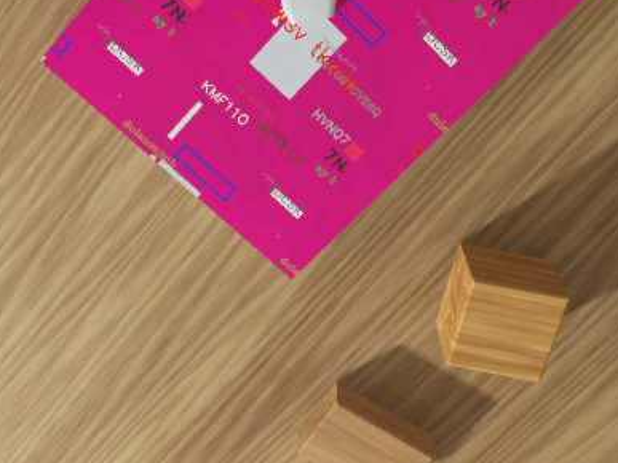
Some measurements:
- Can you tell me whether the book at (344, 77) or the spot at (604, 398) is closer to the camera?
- The book at (344, 77).
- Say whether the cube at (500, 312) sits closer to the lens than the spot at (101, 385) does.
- yes
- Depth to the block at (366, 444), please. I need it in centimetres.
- I'd estimate 41.0 cm.
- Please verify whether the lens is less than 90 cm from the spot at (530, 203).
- yes
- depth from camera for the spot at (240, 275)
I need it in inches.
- 15.8 in from the camera.
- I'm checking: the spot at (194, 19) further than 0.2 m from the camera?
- yes
